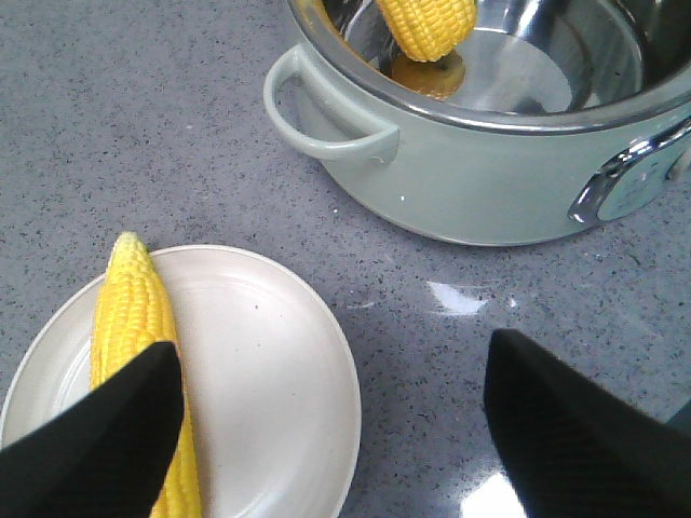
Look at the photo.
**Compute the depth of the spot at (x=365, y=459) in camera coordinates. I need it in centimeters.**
The spot at (x=365, y=459) lies at roughly 29.5 centimeters from the camera.

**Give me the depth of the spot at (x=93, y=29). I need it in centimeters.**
The spot at (x=93, y=29) is at a depth of 45.9 centimeters.

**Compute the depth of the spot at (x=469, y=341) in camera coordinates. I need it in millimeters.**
The camera is separated from the spot at (x=469, y=341) by 315 millimeters.

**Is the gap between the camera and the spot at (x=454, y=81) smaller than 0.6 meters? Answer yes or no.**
yes

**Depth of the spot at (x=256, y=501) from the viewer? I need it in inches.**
The spot at (x=256, y=501) is at a depth of 11.2 inches.

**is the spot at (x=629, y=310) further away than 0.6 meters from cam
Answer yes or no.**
no

